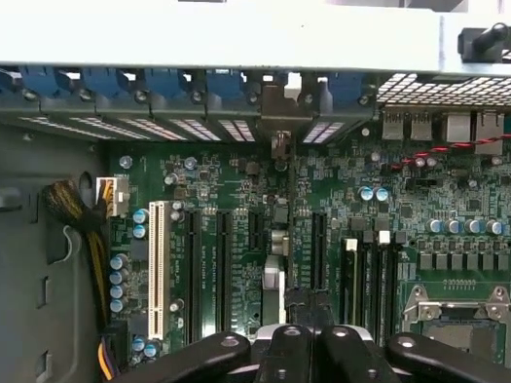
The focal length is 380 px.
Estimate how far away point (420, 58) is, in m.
0.102
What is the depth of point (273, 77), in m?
0.140
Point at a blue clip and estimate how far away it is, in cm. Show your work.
Position in the image: (110, 83)
Edge pixels: (84, 81), (129, 84)
Span in the image = sqrt((129 - 84)^2 + (84 - 81)^2) = 45 px
True span: about 1.5 cm
Depth = focal length * true span / span in the image = 380 * 1.5 / 45 = 12.7 cm
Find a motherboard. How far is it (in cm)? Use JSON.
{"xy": [232, 228], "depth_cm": 25.1}
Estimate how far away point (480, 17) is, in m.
0.104
